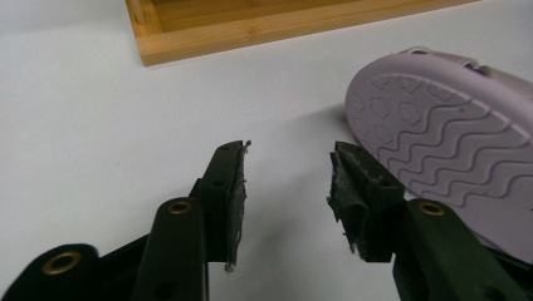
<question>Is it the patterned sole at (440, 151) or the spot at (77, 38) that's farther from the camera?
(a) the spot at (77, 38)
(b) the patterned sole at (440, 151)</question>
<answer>(a)</answer>
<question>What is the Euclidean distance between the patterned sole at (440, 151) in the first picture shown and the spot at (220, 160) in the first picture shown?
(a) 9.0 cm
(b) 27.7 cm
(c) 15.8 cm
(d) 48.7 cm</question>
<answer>(a)</answer>
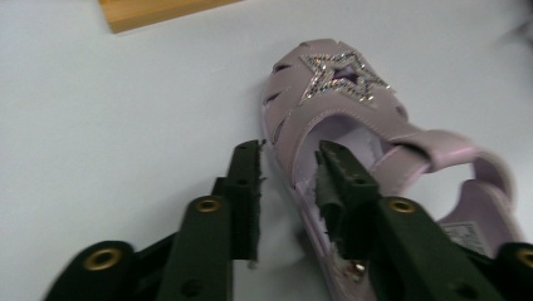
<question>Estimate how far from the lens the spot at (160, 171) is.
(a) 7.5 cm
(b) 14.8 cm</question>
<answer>(b)</answer>
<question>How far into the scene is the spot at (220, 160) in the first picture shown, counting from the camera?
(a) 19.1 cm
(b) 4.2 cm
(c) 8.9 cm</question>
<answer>(c)</answer>
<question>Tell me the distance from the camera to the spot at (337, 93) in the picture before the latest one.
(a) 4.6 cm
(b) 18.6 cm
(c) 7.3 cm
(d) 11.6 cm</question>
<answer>(b)</answer>
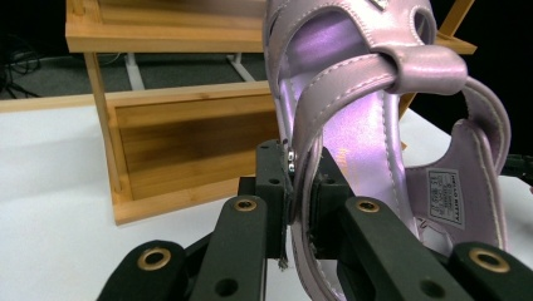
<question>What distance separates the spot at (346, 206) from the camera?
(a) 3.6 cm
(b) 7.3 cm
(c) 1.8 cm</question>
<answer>(b)</answer>
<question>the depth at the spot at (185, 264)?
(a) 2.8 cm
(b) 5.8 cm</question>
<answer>(b)</answer>
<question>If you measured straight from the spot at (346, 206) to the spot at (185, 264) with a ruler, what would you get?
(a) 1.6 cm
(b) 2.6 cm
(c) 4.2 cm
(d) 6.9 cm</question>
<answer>(c)</answer>
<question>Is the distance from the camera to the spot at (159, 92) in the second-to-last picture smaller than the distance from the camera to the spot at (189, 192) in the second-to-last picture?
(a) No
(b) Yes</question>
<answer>(a)</answer>
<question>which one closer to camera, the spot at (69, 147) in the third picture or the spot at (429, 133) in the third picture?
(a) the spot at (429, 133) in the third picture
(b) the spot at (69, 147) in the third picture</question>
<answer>(b)</answer>
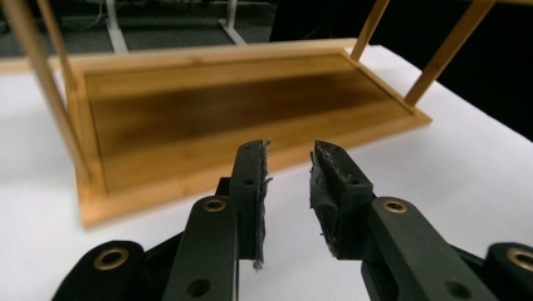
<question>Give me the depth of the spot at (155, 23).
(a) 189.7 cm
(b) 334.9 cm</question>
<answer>(a)</answer>
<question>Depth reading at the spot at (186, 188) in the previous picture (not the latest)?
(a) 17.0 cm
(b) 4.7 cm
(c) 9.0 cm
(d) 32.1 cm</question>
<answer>(d)</answer>
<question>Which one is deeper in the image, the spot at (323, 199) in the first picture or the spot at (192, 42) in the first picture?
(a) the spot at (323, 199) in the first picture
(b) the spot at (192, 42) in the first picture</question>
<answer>(b)</answer>
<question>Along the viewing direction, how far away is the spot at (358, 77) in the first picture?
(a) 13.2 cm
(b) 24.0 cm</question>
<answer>(a)</answer>
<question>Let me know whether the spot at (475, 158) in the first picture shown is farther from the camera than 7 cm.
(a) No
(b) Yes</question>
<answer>(b)</answer>
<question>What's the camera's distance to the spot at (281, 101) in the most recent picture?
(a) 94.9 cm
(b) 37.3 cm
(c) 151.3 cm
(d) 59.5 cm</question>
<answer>(b)</answer>
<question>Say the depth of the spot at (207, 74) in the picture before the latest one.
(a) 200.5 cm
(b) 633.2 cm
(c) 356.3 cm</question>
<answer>(a)</answer>
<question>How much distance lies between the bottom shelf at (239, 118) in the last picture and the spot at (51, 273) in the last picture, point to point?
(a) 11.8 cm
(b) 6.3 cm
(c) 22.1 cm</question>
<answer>(c)</answer>
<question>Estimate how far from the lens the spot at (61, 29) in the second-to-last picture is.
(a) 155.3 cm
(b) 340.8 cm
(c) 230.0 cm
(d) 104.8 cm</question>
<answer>(a)</answer>
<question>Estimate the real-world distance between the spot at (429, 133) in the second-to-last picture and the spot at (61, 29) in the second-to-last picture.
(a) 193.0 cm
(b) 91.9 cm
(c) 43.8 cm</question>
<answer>(a)</answer>
